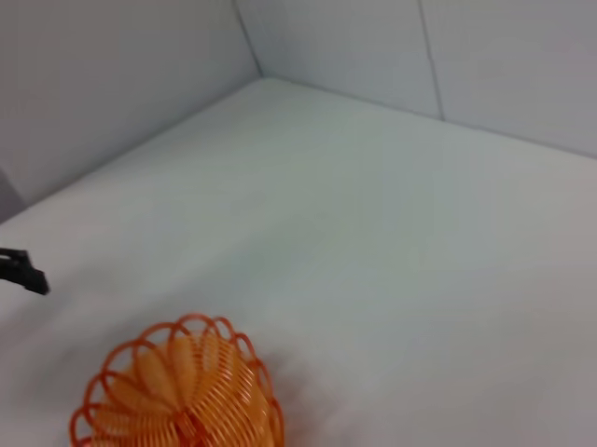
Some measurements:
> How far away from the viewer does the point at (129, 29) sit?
Approximately 75.6 cm.
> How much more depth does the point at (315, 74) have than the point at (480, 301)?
The point at (315, 74) is 36.0 cm farther back.
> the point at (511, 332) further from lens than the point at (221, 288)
No.
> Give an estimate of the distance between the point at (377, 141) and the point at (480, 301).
Roughly 25.7 cm in a straight line.
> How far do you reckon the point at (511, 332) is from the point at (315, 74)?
That's roughly 48.0 cm.
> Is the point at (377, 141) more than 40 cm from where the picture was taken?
Yes.
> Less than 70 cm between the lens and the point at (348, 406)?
Yes.
